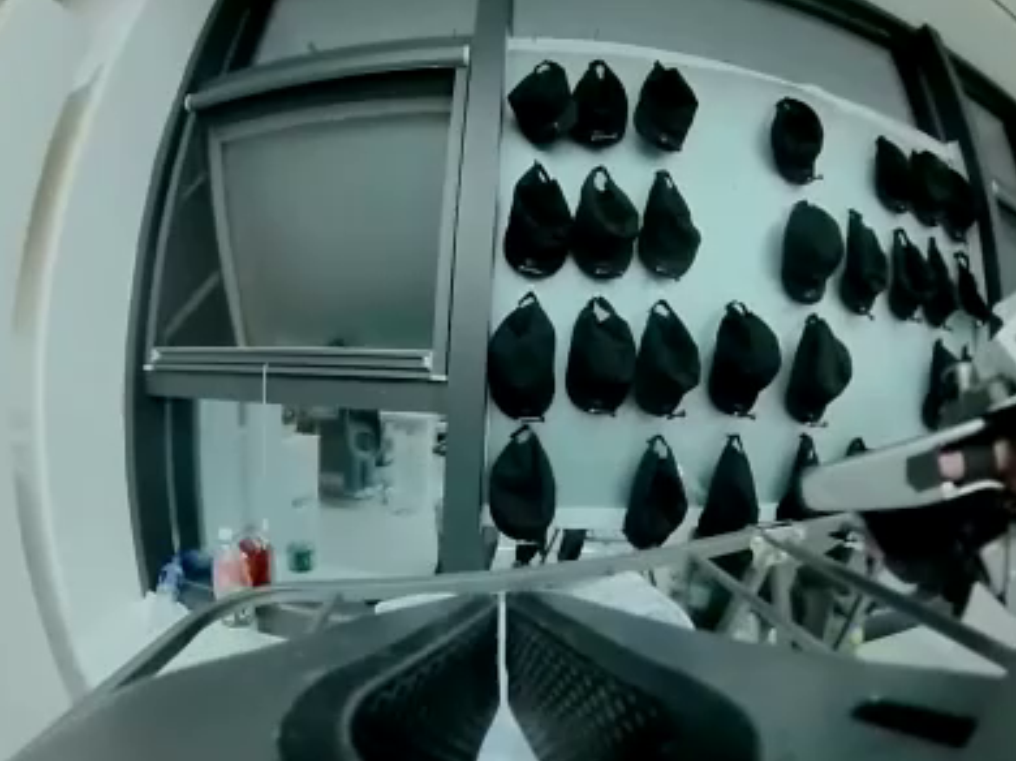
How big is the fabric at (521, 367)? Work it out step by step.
Physical size ≈ 25.6 cm
Edge pixels: (521, 298), (521, 418)
Size in pixels = 418 - 298 = 120 px
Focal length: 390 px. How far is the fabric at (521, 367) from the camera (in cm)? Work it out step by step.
Distance from the camera = focal length × physical size / size in pixels = 390 × 25.6 / 120 = 83.2 cm
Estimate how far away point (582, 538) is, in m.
0.878
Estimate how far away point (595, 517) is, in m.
0.873
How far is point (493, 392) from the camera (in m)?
0.852
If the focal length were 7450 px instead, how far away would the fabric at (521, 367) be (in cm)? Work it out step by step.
Distance from the camera = focal length × physical size / size in pixels = 7450 × 25.6 / 120 = 1589.3 cm
